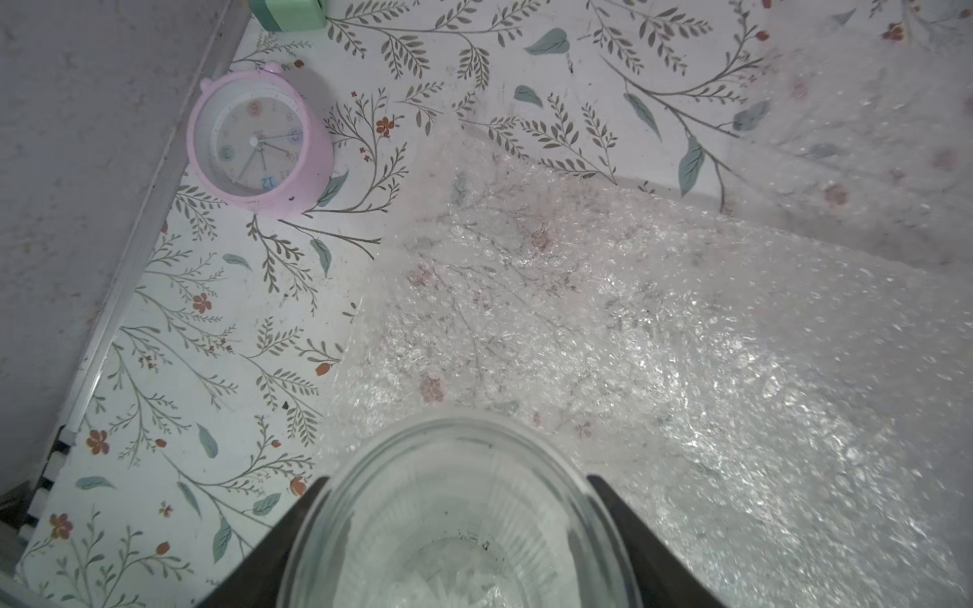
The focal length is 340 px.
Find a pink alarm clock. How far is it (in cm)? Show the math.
Pixel: (258, 142)
Edges: (189, 162), (324, 127)
Span in the image = √((324 − 189)² + (162 − 127)²) = 139 px
Real span ≈ 8.8 cm
Distance = focal length × real span ÷ span in the image = 340 × 8.8 ÷ 139 = 21.5 cm
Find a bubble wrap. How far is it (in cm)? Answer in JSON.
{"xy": [738, 366], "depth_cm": 22.6}
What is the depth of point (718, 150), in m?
0.231
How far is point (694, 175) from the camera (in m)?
0.232
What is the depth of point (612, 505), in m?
0.074
